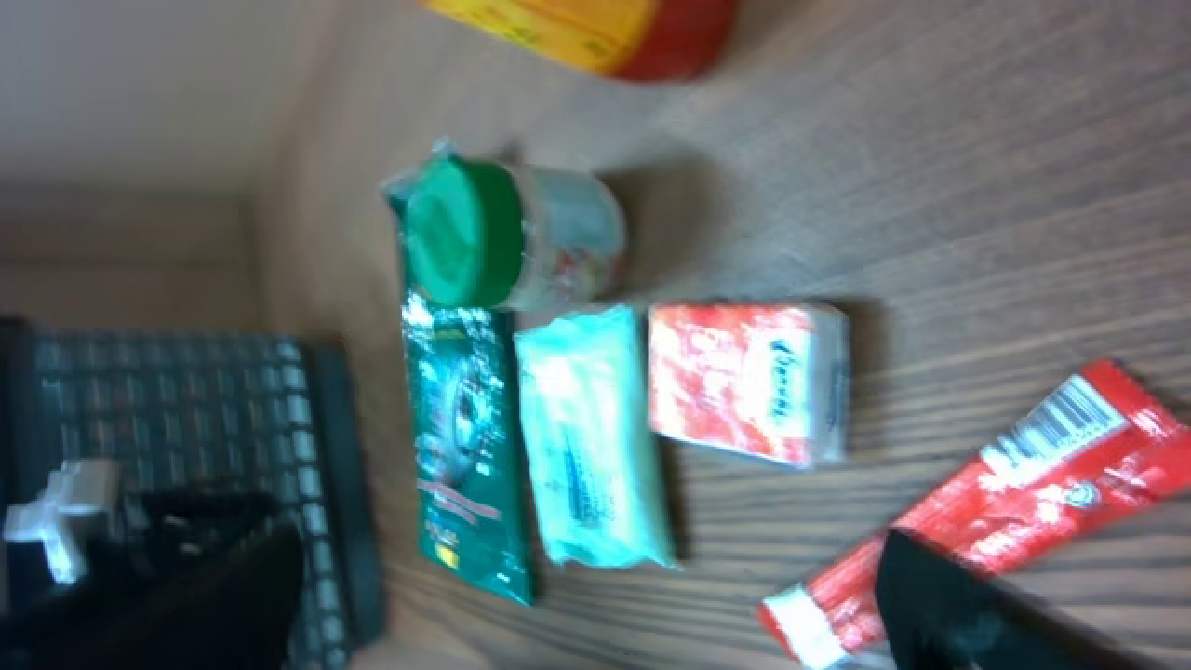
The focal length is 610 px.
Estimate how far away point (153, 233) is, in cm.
92.5
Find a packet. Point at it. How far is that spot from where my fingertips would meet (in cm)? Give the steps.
Where the fingertips would meet: pixel (588, 554), depth ~ 9.5 cm
Packet: pixel (588, 438), depth ~ 29.3 cm
Ahead = object depth - fingertip depth = 29.3 - 9.5 = 19.8 cm
Right of the fingertips ~ 0.0 cm
Down from the fingertips ~ 1.6 cm
Distance = sqrt(ahead**2 + right**2 + down**2) = sqrt(19.8**2 + 0.0**2 + 1.6**2) = 19.9 cm
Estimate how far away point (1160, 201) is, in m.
0.147
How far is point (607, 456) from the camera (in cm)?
28.5
